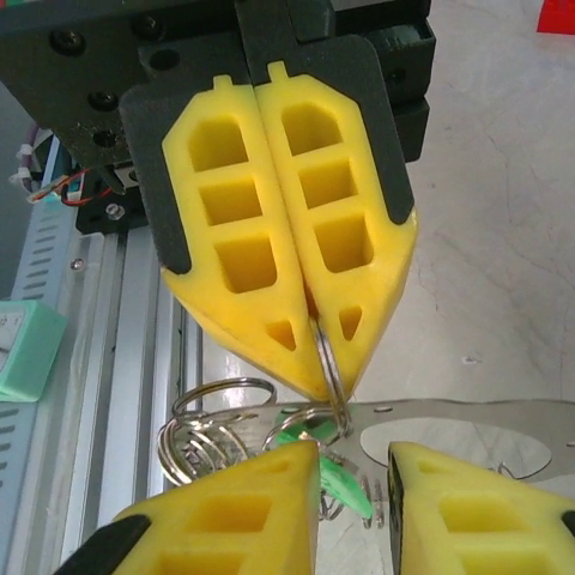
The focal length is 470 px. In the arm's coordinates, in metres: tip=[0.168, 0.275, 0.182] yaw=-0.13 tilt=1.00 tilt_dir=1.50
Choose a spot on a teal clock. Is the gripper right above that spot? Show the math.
Teal clock: pixel (14, 336)
Spot straight below the gripper: (386, 529)
Gap right in the picture ≈ -0.228 m
Gap up in the picture ≈ 0.110 m
Picture right, in the arm's axes = (cos(yaw), sin(yaw)) = (cos(-0.13), sin(-0.13)) = (0.992, -0.130)
Picture up, in the arm's axes = (-sin(yaw), cos(yaw)) = (0.130, 0.992)
Move = gap right * picture right + gap up * picture up = -0.228 * (0.992, -0.130) + 0.110 * (0.130, 0.992) = (-0.212, 0.139) m
Target = tip + move = (0.168, 0.275) + (-0.212, 0.139) = (-0.044, 0.414) m
Length of the move = sqrt((-0.212)^2 + 0.139^2) = 0.254 m
Lined up (within 0.02 m)? 0.254 >= 0.02, so no
